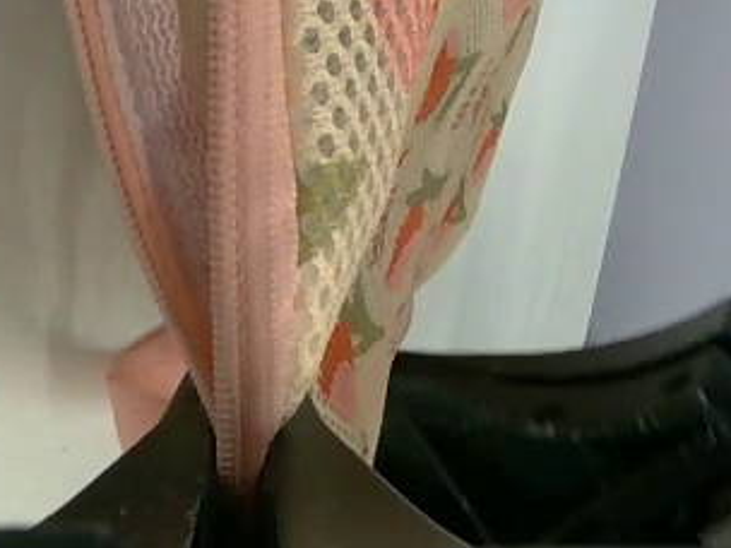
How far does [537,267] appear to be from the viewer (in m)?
0.593

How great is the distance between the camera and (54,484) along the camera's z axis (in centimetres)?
23.4

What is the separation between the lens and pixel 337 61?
110 mm

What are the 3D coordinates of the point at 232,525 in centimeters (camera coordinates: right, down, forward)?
(-1.2, 2.2, 8.1)

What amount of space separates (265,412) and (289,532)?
2.8 centimetres

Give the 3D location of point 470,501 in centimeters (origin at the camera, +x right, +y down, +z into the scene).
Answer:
(2.7, 6.1, 26.0)

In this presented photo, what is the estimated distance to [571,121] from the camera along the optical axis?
58.2cm

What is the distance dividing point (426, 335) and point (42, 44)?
0.280m

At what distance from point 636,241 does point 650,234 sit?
13mm

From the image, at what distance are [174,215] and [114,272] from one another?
0.135 metres

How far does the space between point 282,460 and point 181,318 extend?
22mm

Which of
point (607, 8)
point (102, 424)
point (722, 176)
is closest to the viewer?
point (102, 424)

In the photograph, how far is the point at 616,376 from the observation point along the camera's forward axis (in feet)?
0.800

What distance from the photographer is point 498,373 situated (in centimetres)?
26.2

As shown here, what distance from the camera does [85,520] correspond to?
79mm

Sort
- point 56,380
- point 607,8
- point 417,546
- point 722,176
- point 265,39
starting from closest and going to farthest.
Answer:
point 417,546 → point 265,39 → point 56,380 → point 607,8 → point 722,176

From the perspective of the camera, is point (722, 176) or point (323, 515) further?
point (722, 176)

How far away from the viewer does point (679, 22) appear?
0.761 meters

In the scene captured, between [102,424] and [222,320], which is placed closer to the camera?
[222,320]

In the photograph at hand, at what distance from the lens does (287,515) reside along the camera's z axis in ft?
0.270

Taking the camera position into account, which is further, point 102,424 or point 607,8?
point 607,8

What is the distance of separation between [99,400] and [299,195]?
6.18 inches

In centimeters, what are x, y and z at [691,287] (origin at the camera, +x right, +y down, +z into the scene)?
(25.8, 1.0, 79.2)
